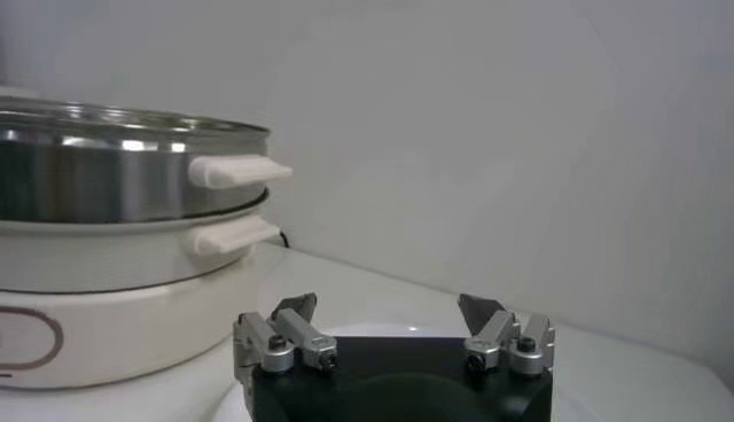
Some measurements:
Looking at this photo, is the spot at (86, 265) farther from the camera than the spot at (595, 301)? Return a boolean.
False

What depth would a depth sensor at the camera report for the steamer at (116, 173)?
0.274 m or so.

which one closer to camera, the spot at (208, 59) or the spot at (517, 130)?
Pretty sure it's the spot at (517, 130).

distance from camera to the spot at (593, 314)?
Roughly 0.510 m from the viewpoint.

